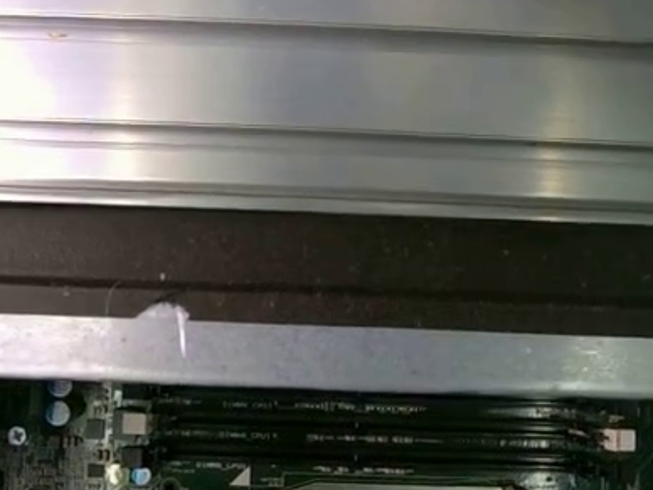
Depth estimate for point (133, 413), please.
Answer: 194 millimeters.
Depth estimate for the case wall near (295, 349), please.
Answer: 70 millimeters.
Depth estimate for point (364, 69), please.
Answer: 264 millimeters.
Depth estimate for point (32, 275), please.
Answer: 68 millimeters.
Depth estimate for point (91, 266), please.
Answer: 68 millimeters.
